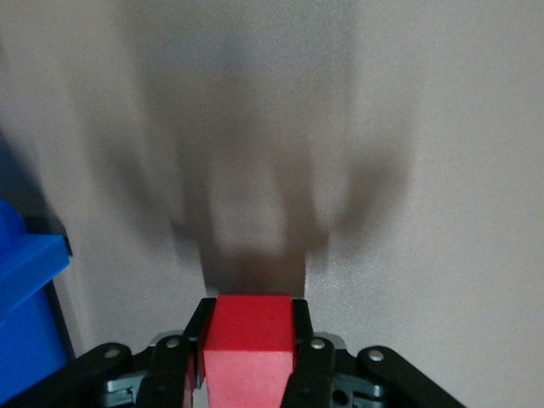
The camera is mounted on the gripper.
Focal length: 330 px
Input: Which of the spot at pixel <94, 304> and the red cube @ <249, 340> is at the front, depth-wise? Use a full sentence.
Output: When the spot at pixel <94, 304> and the red cube @ <249, 340> are compared by distance to the camera, the closer is the red cube @ <249, 340>.
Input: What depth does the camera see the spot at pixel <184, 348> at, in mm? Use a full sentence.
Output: The spot at pixel <184, 348> is at a depth of 114 millimetres.
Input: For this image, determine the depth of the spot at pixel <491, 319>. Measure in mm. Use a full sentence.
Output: Relative to the camera, the spot at pixel <491, 319> sits at a depth of 168 millimetres.
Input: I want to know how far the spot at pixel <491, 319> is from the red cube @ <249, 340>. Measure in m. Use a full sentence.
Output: The spot at pixel <491, 319> and the red cube @ <249, 340> sit about 0.127 metres from each other.
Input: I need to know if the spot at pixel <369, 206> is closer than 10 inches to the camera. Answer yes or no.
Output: Yes.
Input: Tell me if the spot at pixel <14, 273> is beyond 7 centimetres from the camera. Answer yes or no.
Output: Yes.
